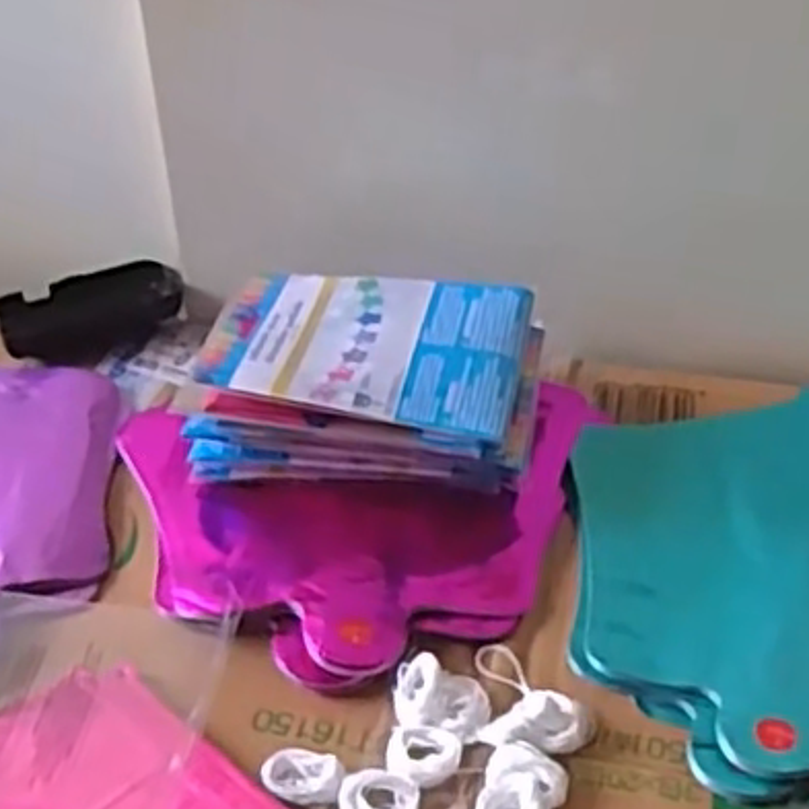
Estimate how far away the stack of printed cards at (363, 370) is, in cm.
62.2
